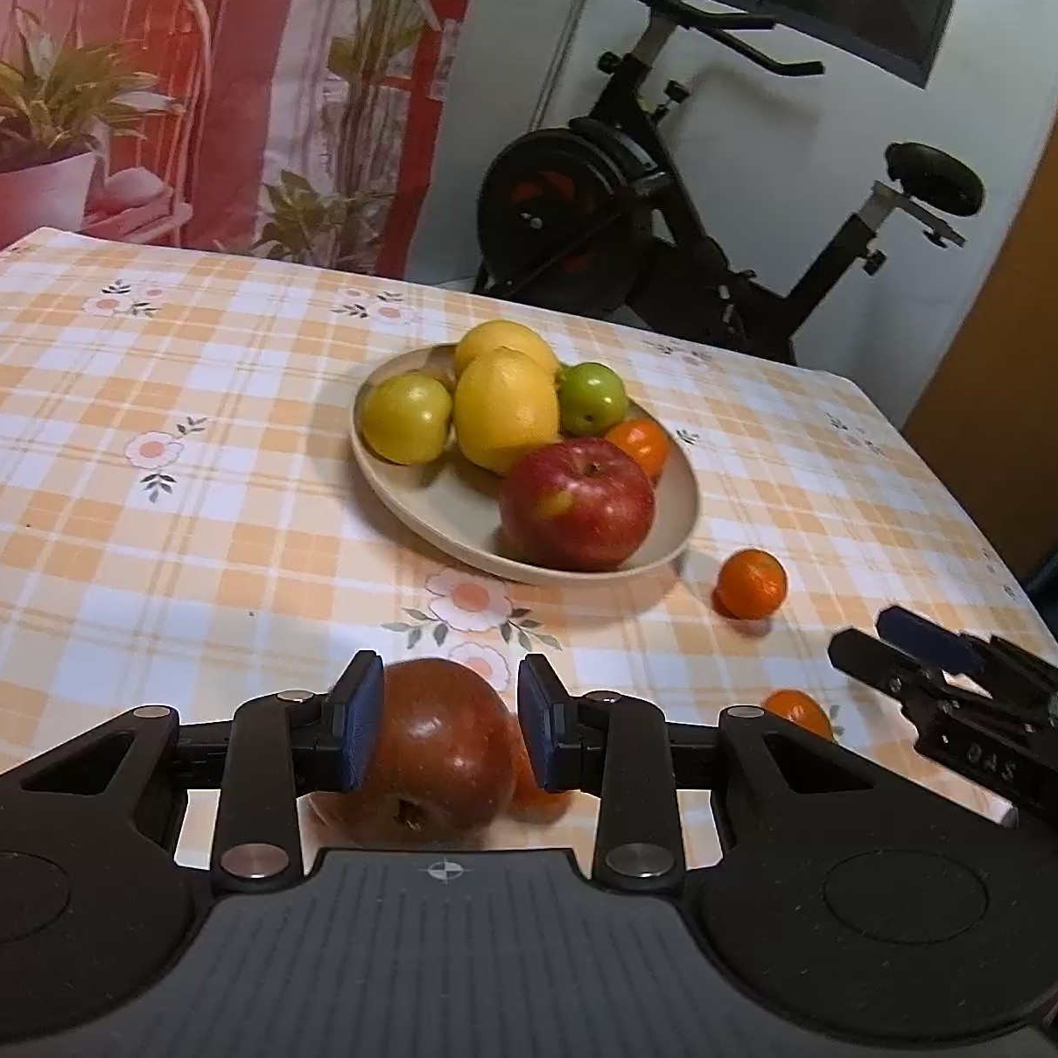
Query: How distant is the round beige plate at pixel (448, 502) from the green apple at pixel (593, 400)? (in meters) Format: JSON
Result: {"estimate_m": 0.113}
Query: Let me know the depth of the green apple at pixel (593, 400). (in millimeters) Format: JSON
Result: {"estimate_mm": 370}
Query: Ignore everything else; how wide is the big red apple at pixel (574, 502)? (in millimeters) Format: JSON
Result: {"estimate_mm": 68}
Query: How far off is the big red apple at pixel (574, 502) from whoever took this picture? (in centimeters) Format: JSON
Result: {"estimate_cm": 26.5}
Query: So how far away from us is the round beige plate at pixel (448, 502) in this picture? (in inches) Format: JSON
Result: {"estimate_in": 12.8}
